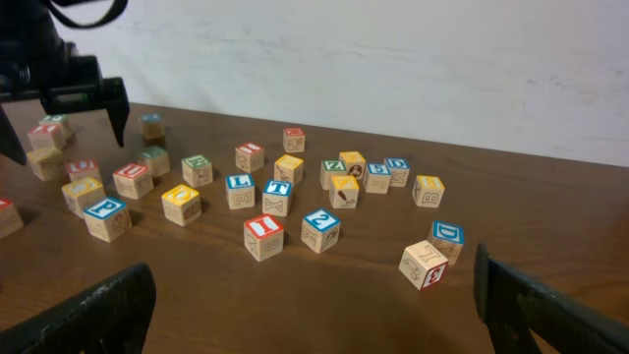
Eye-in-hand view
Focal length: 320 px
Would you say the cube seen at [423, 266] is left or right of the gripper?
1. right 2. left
1

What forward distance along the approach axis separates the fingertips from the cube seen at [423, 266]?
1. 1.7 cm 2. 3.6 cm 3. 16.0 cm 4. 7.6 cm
3

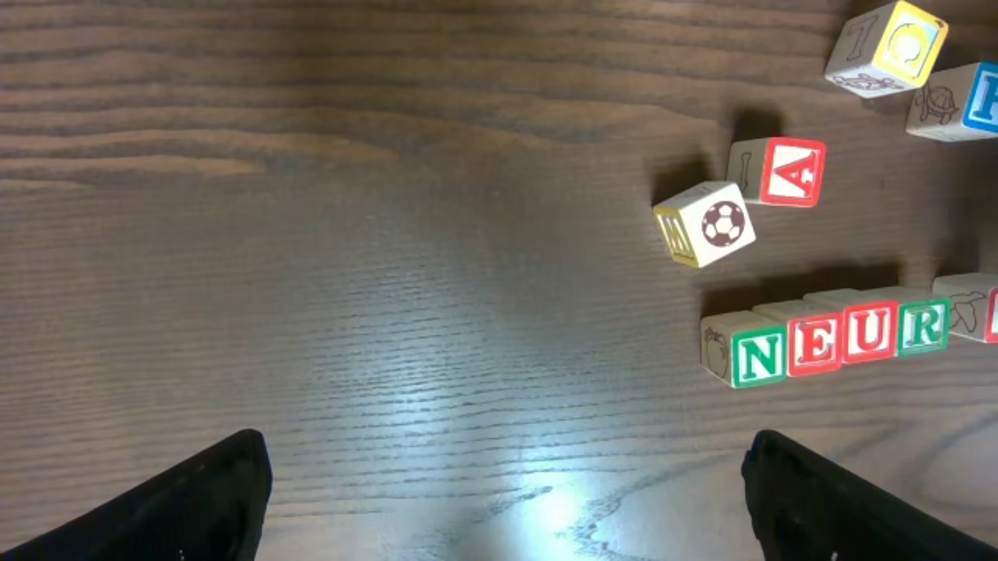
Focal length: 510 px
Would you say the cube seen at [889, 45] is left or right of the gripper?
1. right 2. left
1

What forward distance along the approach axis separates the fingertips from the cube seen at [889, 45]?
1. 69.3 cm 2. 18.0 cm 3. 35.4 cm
2

